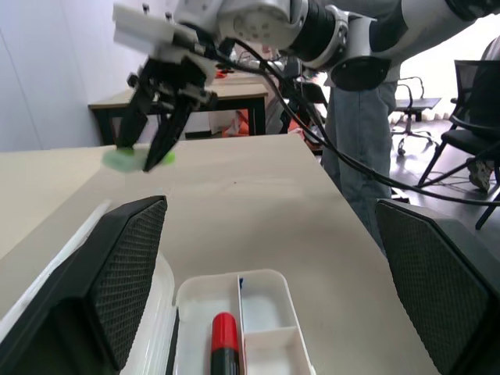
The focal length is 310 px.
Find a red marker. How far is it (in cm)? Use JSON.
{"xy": [224, 361], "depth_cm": 18.7}
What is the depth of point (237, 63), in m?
0.30
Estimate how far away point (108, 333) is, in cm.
6.3
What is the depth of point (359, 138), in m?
1.03
